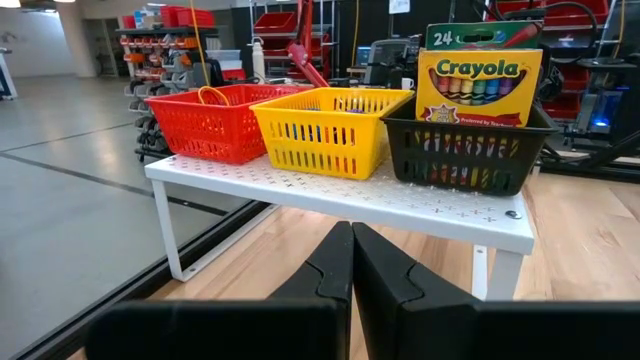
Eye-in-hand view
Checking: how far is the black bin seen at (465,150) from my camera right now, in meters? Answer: around 0.221 meters
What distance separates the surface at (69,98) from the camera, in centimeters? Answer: around 509.2 centimeters
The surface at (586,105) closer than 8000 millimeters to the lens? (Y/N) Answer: Y
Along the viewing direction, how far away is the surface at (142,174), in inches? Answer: around 120.9 inches
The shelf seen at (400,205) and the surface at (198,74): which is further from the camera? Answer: the surface at (198,74)
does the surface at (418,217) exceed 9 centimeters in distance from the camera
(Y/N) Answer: Y
